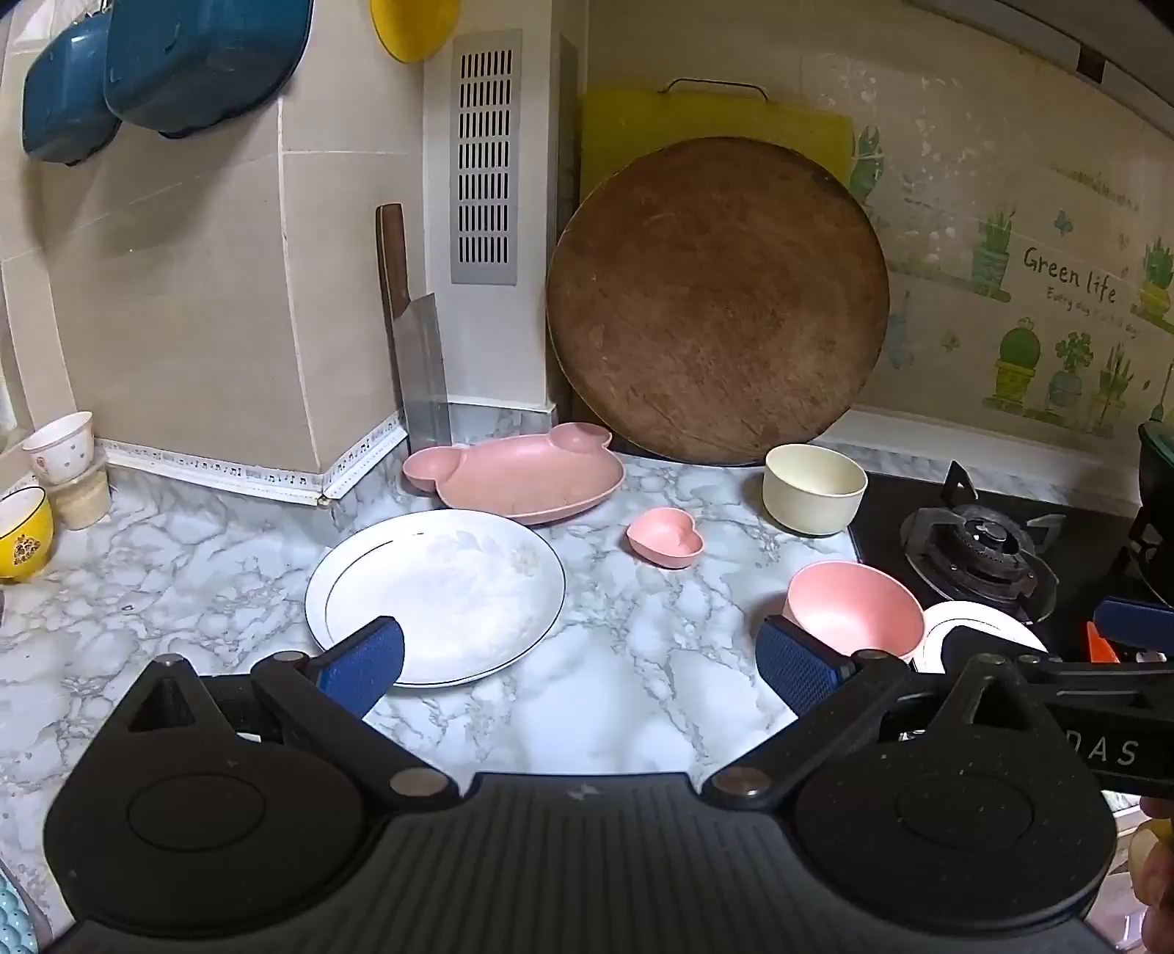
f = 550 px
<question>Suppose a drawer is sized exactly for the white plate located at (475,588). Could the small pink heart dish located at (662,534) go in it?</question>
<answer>Yes</answer>
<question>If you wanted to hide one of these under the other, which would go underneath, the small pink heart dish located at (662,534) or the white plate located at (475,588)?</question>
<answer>The small pink heart dish</answer>
